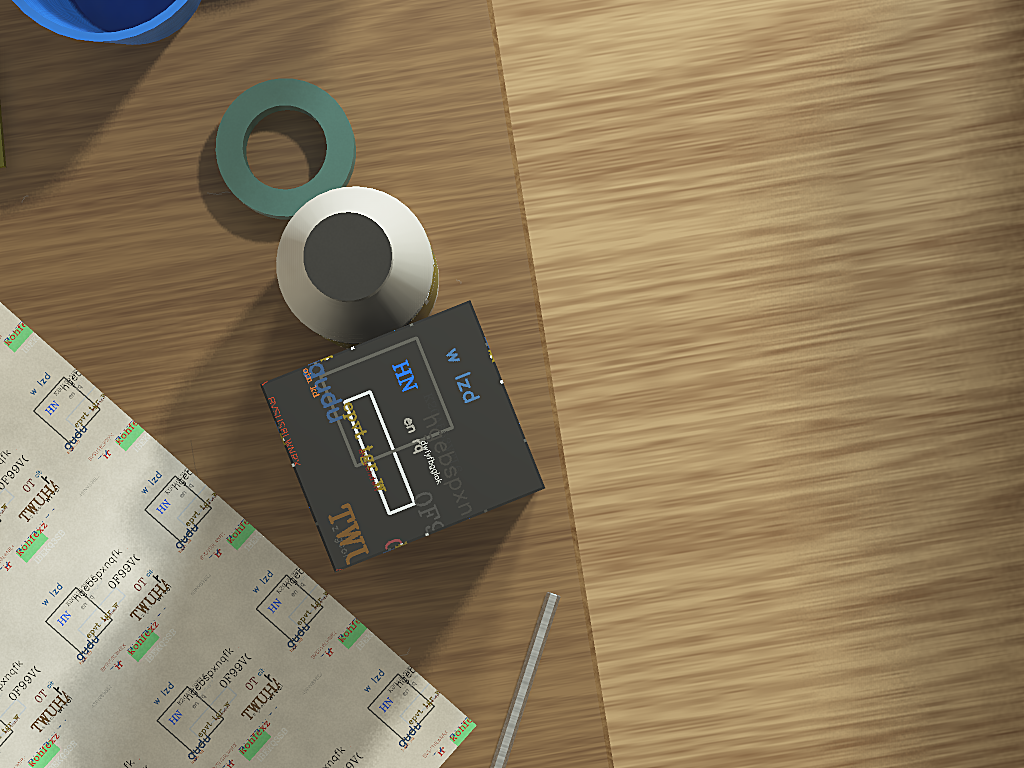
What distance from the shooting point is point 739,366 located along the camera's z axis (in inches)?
84.93

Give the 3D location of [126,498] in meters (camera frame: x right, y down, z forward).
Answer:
(-0.148, 0.044, 1.368)

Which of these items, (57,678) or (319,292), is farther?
(57,678)

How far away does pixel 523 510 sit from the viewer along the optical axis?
1.37 m

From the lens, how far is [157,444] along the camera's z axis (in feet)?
4.49

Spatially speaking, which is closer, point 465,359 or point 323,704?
point 465,359

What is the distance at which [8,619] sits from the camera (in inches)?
53.84

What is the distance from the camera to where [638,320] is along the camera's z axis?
2.16 m

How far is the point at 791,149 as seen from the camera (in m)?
2.16

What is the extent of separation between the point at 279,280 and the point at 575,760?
23.8cm

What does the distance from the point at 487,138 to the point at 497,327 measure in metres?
0.07

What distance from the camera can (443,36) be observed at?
137.2cm

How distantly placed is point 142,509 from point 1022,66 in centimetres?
94.3

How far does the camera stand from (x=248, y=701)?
136.7 centimetres

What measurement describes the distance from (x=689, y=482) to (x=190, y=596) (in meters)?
0.82

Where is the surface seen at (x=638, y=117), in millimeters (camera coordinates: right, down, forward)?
(77, -161, 2160)

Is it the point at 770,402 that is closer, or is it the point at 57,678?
the point at 57,678
